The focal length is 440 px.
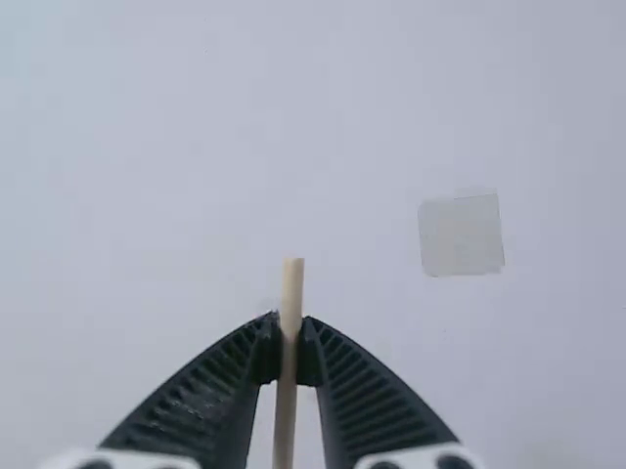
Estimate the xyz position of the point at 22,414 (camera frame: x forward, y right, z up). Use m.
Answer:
(0.435, -0.296, -0.179)

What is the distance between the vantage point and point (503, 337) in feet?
1.04

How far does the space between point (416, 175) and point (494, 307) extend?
11.2 cm

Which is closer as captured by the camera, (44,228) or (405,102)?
(405,102)

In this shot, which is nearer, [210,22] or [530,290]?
[530,290]

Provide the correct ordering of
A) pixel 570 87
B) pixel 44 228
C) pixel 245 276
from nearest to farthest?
pixel 570 87 < pixel 245 276 < pixel 44 228

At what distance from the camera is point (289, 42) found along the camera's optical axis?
356mm

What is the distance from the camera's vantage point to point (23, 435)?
1.432 ft

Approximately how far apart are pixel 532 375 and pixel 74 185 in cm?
41.4

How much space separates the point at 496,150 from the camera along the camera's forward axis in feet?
1.03

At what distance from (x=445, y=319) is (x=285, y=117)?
0.20m

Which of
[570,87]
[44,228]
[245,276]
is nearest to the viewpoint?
[570,87]

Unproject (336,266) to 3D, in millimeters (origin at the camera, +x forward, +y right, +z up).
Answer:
(350, 12, -25)

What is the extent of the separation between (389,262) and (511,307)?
0.09 meters

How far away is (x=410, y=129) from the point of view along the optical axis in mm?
331

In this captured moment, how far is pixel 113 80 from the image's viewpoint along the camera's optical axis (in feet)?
1.30

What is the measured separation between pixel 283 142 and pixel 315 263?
0.10m

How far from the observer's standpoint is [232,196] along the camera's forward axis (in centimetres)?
37.0

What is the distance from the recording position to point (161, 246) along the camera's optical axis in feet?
1.27

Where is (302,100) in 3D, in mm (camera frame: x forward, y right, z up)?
(353, -15, 108)

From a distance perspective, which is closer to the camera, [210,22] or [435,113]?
[435,113]

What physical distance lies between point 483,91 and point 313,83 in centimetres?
12.8

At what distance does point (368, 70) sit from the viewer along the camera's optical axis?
33.9 cm
